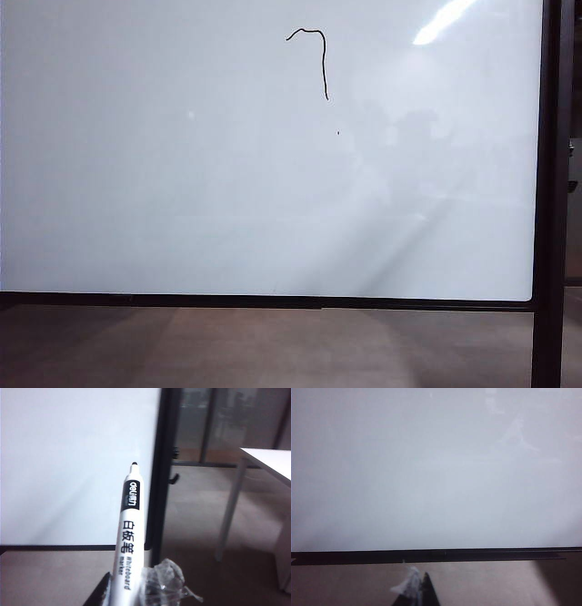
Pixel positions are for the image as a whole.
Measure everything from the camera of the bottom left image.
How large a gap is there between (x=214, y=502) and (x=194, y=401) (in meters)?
1.471

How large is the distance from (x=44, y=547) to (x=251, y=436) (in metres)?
3.193

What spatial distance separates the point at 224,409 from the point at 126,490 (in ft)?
10.209

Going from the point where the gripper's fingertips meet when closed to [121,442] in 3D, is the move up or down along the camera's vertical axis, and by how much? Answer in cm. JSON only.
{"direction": "up", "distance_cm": 13.5}

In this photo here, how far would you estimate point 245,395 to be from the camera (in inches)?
107.82

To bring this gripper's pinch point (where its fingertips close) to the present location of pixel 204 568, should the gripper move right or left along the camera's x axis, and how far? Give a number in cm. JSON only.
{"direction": "right", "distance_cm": 37.6}

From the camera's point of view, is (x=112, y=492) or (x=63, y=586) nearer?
(x=112, y=492)

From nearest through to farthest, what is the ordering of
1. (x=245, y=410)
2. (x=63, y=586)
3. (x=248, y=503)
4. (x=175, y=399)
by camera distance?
1. (x=175, y=399)
2. (x=63, y=586)
3. (x=248, y=503)
4. (x=245, y=410)

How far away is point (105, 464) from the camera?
1.283 feet

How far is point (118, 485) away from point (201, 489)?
2136 millimetres

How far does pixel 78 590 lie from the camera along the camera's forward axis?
118.5 cm

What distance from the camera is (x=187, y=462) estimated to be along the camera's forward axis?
10.316 ft

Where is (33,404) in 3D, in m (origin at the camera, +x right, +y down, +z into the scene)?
(-0.187, -0.149, 0.337)

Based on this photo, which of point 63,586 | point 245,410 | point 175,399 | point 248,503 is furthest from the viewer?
point 245,410

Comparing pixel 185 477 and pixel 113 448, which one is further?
pixel 185 477

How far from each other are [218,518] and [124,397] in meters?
1.723

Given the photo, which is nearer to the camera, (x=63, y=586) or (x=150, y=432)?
(x=150, y=432)

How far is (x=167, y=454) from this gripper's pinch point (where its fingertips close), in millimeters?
304

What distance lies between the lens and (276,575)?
4.391 ft

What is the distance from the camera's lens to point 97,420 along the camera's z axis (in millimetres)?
356

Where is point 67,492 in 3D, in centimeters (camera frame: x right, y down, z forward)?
(-16.0, -0.8, 41.0)

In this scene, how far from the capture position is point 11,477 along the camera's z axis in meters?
0.387

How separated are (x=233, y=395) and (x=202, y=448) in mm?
775

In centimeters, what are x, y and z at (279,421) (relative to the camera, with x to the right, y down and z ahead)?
(181.1, -104.5, 286.7)

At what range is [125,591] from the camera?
83mm

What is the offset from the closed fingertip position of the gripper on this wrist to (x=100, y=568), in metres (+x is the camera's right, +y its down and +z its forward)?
(-0.301, 0.431, 1.249)

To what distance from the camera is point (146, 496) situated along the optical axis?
42.9 centimetres
